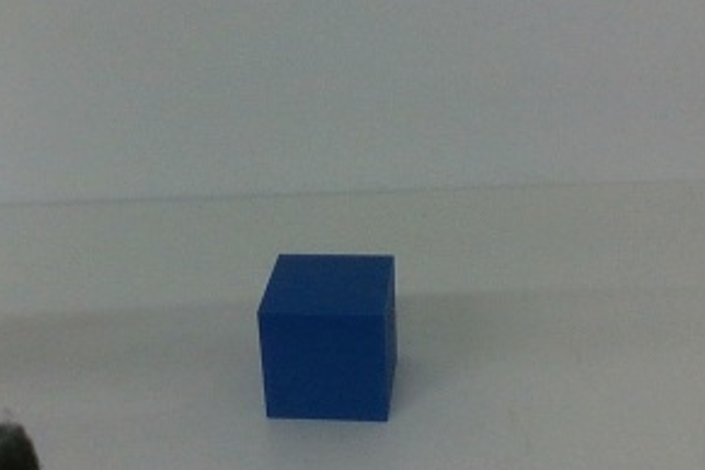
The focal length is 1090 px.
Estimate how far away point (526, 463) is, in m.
0.417
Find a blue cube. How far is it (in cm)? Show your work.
Position in the image: (328, 335)
Edges: (327, 255), (327, 420)
Size in pixels = 420 - 255 = 165 px
Actual size ≈ 6.8 cm
Distance from the camera = focal length · actual size / size in pixels = 1090 · 6.8 / 165 = 44.9 cm
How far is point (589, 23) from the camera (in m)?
0.608
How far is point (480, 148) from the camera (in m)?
0.644
